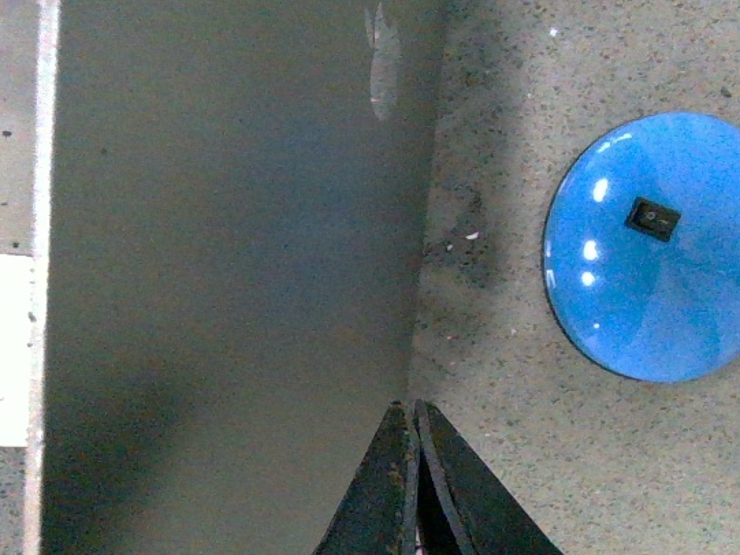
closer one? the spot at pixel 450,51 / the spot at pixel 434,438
the spot at pixel 434,438
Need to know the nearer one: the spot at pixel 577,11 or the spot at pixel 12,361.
the spot at pixel 12,361
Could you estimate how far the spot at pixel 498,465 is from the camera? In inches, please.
11.3in
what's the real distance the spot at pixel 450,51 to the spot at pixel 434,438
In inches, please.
9.0in
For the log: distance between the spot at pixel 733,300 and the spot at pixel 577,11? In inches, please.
6.5in
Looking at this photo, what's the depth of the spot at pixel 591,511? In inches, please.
11.9in
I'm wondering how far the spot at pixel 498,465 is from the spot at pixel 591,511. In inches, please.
2.6in
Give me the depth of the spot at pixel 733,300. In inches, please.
11.0in
